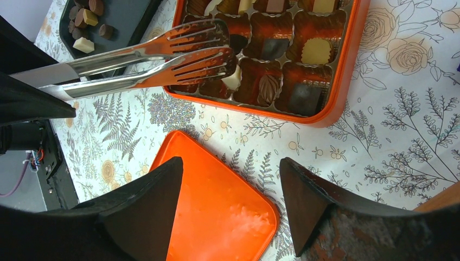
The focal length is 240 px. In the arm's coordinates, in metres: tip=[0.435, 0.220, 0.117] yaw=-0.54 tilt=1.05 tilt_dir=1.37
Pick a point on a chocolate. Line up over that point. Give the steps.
Chocolate: at (304, 100)
Going straight down, the gripper lands at: (286, 158)
Gap right in the picture ≈ 0.025 m
Gap up in the picture ≈ 0.054 m
Picture right, in the arm's axes = (cos(yaw), sin(yaw)) = (cos(-0.54), sin(-0.54)) = (0.858, -0.514)
Picture up, in the arm's axes = (-sin(yaw), cos(yaw)) = (0.514, 0.858)
Move = gap right × picture right + gap up × picture up = 0.025 × (0.858, -0.514) + 0.054 × (0.514, 0.858) = (0.049, 0.033) m
Goal = tip + move = (0.435, 0.220) + (0.049, 0.033) = (0.484, 0.253) m
Distance to move = √(0.049² + 0.033²) = 0.059 m
Lined up to begin with (within 0.02 m)? 0.059 ≥ 0.02, so no
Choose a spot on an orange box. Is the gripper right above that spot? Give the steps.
Orange box: at (336, 82)
Going straight down, the gripper lands at: (286, 158)
Gap right in the picture ≈ 0.058 m
Gap up in the picture ≈ 0.056 m
Picture right, in the arm's axes = (cos(yaw), sin(yaw)) = (cos(-0.54), sin(-0.54)) = (0.858, -0.514)
Picture up, in the arm's axes = (-sin(yaw), cos(yaw)) = (0.514, 0.858)
Move = gap right × picture right + gap up × picture up = 0.058 × (0.858, -0.514) + 0.056 × (0.514, 0.858) = (0.079, 0.018) m
Goal = tip + move = (0.435, 0.220) + (0.079, 0.018) = (0.514, 0.238) m
Distance to move = √(0.079² + 0.018²) = 0.081 m
Lined up (within 0.02 m)? 0.081 ≥ 0.02, so no
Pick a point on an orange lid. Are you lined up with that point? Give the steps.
Orange lid: at (225, 219)
Going straight down, the gripper lands at: (286, 158)
Gap right in the picture ≈ -0.075 m
Gap up in the picture ≈ -0.072 m
Picture right, in the arm's axes = (cos(yaw), sin(yaw)) = (cos(-0.54), sin(-0.54)) = (0.858, -0.514)
Picture up, in the arm's axes = (-sin(yaw), cos(yaw)) = (0.514, 0.858)
Move = gap right × picture right + gap up × picture up = -0.075 × (0.858, -0.514) + (-0.072) × (0.514, 0.858) = (-0.101, -0.023) m
Goal = tip + move = (0.435, 0.220) + (-0.101, -0.023) = (0.334, 0.197) m
Distance to move = √((-0.101)² + (-0.023)²) = 0.104 m
Lined up (within 0.02 m)? 0.104 ≥ 0.02, so no
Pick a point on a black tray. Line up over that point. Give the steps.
Black tray: at (128, 14)
Going straight down, the gripper lands at: (286, 158)
Gap right in the picture ≈ -0.267 m
Gap up in the picture ≈ 0.242 m
Picture right, in the arm's axes = (cos(yaw), sin(yaw)) = (cos(-0.54), sin(-0.54)) = (0.858, -0.514)
Picture up, in the arm's axes = (-sin(yaw), cos(yaw)) = (0.514, 0.858)
Move = gap right × picture right + gap up × picture up = -0.267 × (0.858, -0.514) + 0.242 × (0.514, 0.858) = (-0.105, 0.345) m
Goal = tip + move = (0.435, 0.220) + (-0.105, 0.345) = (0.330, 0.565) m
Distance to move = √((-0.105)² + 0.345²) = 0.361 m
Lined up to begin with (within 0.02 m)? 0.361 ≥ 0.02, so no
